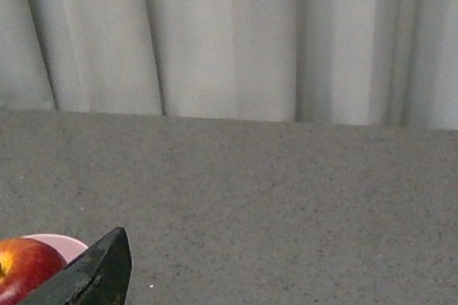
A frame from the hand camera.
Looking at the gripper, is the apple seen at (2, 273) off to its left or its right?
left
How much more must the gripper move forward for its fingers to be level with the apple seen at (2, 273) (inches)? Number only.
7.4
